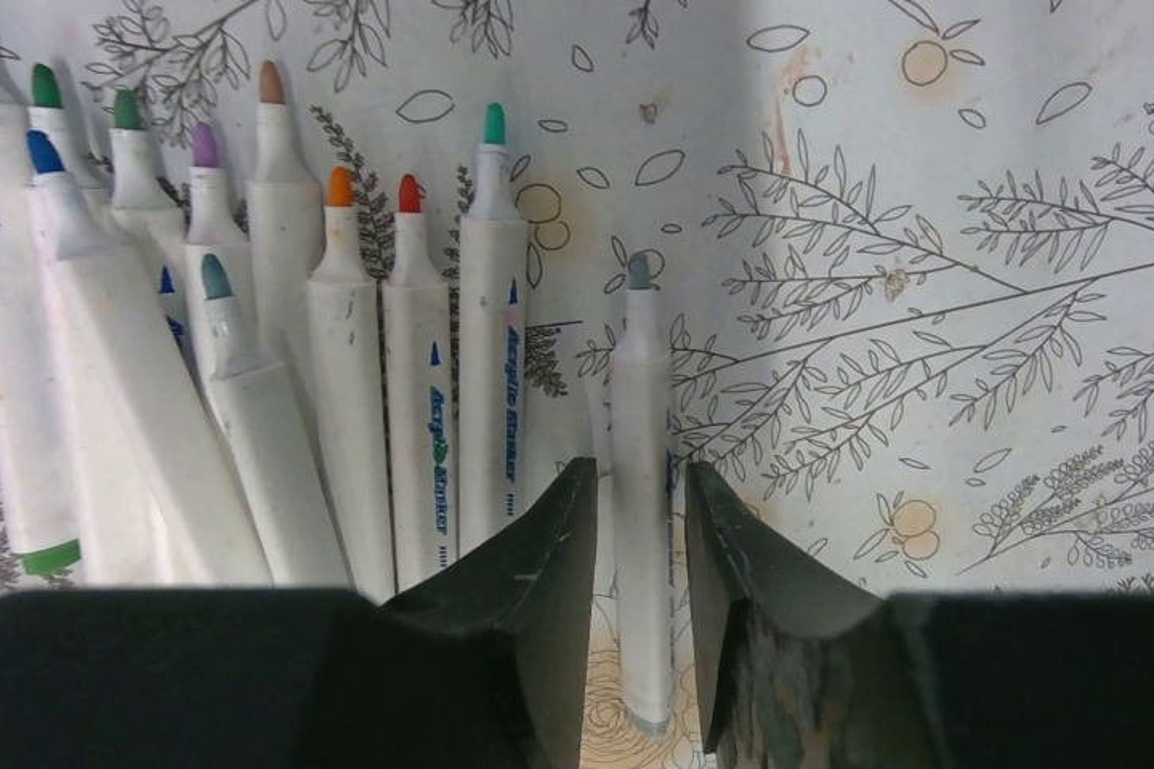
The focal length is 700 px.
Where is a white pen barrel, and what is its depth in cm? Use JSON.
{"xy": [343, 329], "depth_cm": 12.7}
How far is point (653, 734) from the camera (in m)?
0.175
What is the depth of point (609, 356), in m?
0.145
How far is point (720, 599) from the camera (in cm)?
8.7
